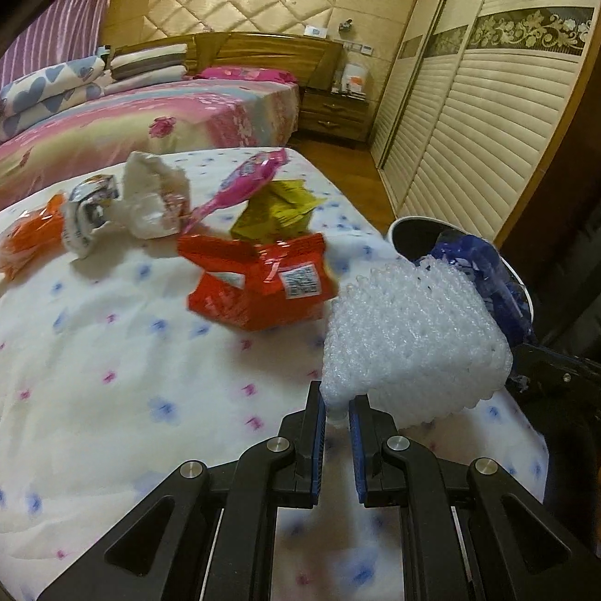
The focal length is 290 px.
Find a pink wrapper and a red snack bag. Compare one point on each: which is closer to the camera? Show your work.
Pink wrapper: at (245, 182), depth ≈ 16.7 cm
Red snack bag: at (263, 282), depth ≈ 12.8 cm
Compare the depths: 12.8 < 16.7
Closer: red snack bag
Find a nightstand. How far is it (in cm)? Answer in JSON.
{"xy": [335, 111], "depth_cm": 182.1}
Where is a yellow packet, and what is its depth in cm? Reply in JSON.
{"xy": [277, 210], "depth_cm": 17.3}
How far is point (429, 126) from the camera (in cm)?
105.8
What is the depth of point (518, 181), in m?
0.516
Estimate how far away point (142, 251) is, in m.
0.179
